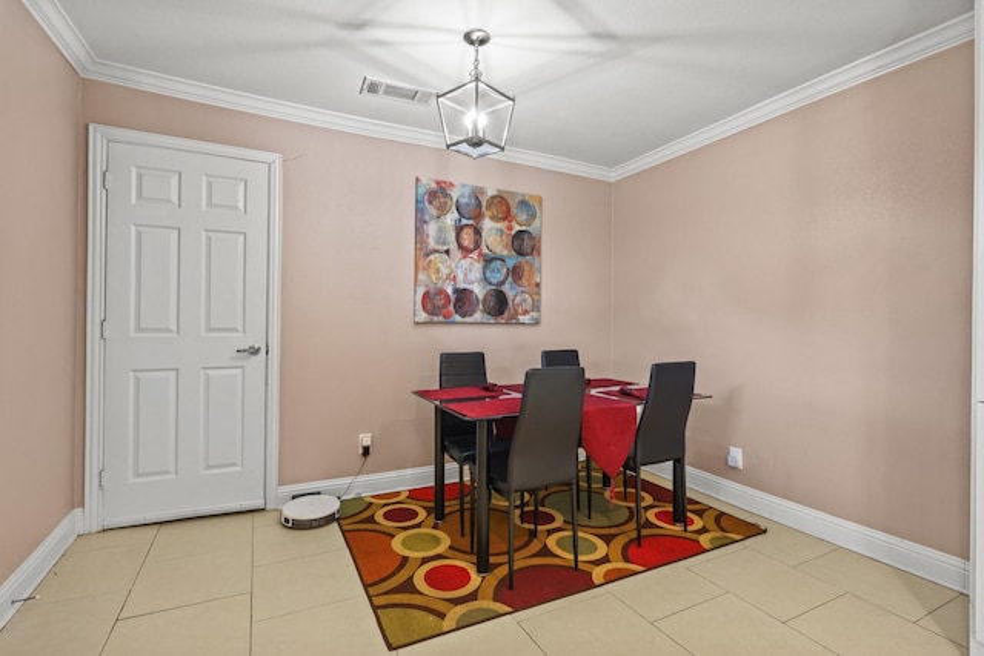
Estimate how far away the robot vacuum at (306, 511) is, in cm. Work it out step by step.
Edge pixels: (279, 514), (340, 508)
Actual size ≈ 35.9 cm
Apparent size = √((340 - 279)² + (514 - 508)²) = 61 px
Focal length ≈ 490 px
Distance = focal length × actual size / apparent size = 490 × 35.9 / 61 = 288.4 cm
